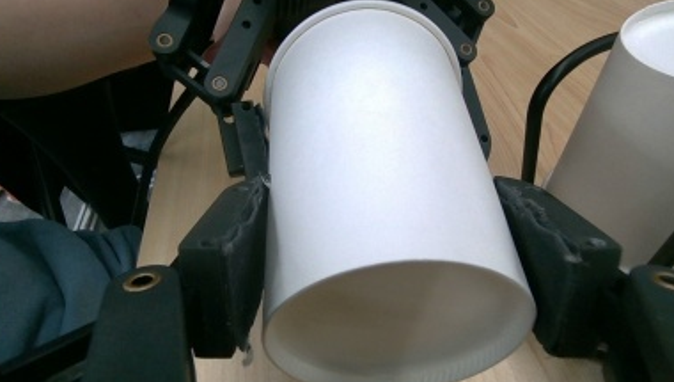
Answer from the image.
<question>Between the spot at x=493, y=27 and the spot at x=561, y=246, what's closest to the camera?</question>
<answer>The spot at x=561, y=246, by the look of it.</answer>
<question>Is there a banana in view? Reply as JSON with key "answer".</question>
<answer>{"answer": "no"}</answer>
<question>Can you tell me whether the cup at pixel x=382, y=219 or the spot at x=238, y=365 is closer to the camera?</question>
<answer>The cup at pixel x=382, y=219 is nearer the lens.</answer>
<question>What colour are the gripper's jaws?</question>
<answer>Black</answer>
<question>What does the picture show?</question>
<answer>Black robotic grippers hold a plain white cup tipped toward the camera above a wooden table, with another white cup at the right.</answer>
